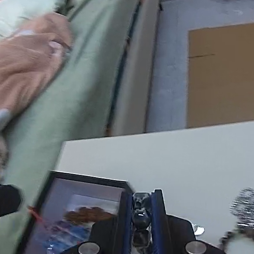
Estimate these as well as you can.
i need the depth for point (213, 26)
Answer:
50.5 inches
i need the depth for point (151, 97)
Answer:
43.0 inches
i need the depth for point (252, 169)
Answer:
11.0 inches
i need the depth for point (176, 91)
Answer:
41.9 inches
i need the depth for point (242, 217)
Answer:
9.8 inches
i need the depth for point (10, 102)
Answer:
19.8 inches
